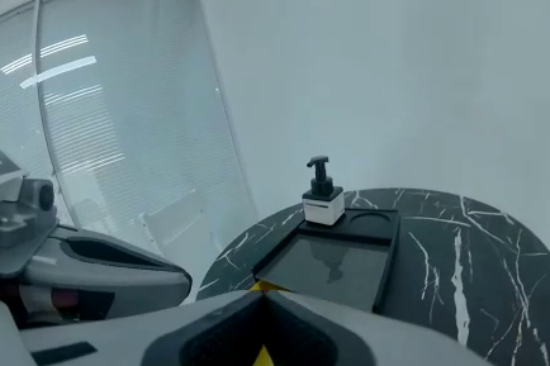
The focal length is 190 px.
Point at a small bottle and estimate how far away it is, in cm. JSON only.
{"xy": [325, 207], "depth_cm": 37.2}
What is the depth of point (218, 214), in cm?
128.4
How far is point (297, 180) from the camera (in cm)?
108.2
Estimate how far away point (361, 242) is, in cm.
32.5
